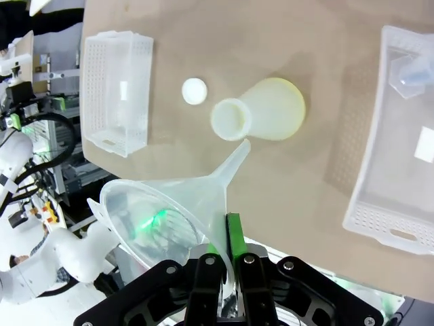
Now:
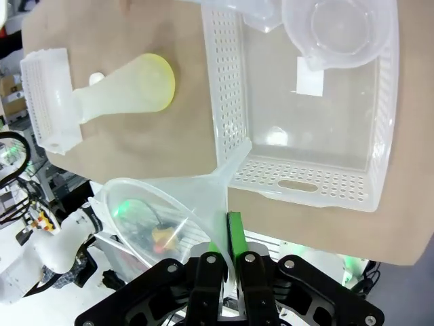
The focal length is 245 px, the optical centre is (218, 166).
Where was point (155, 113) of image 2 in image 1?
[265, 141]
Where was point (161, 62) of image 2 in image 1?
[295, 91]
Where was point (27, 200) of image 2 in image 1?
[33, 186]
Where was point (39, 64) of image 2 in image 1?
[106, 47]
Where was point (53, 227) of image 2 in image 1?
[57, 221]
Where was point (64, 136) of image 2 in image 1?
[130, 136]
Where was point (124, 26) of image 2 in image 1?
[249, 38]
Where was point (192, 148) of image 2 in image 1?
[299, 184]
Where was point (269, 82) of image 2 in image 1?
[395, 141]
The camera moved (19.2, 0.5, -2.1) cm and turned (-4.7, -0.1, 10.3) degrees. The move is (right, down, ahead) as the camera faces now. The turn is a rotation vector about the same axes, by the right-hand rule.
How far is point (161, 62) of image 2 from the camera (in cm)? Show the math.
Match in image 1: (295, 91)
Lens distortion: too large to triangulate
Depth ≈ 37.1 cm
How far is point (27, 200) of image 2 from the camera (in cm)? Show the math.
Match in image 1: (33, 186)
Lens distortion: too large to triangulate
Depth ≈ 183.9 cm
